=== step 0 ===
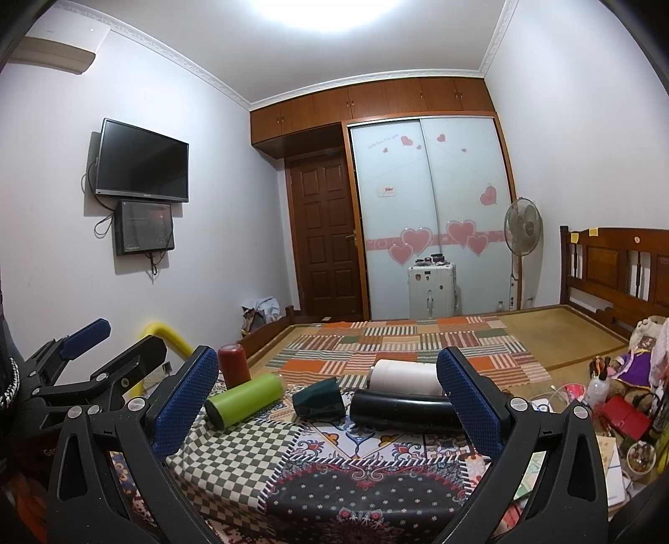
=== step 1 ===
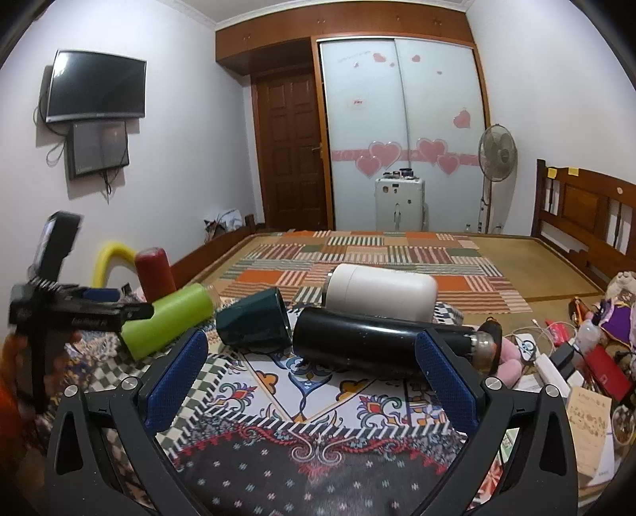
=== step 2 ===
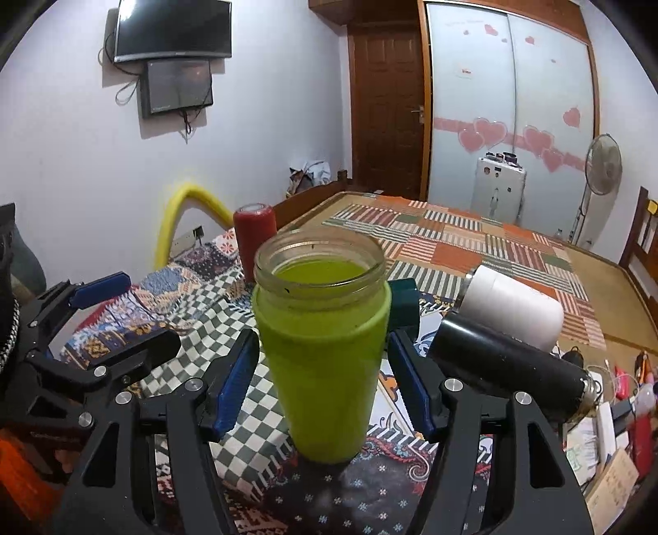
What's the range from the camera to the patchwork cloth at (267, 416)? 0.206 metres.
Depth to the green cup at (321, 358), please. 0.091 metres.
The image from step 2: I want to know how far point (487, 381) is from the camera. 0.184 metres.
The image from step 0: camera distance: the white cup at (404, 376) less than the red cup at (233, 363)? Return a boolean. True
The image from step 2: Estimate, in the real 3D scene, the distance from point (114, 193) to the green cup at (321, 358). 1.215 metres.
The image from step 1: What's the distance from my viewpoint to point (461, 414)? 0.061 metres.
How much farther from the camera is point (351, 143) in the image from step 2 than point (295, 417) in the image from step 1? 2.373 metres.
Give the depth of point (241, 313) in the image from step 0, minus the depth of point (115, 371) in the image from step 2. 2.059 metres.
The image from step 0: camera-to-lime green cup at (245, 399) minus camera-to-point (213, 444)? 0.087 metres.
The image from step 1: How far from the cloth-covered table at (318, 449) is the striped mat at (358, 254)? 0.931 metres.
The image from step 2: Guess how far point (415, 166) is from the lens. 2.367 metres.
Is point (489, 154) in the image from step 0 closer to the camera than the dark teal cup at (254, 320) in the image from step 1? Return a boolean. False
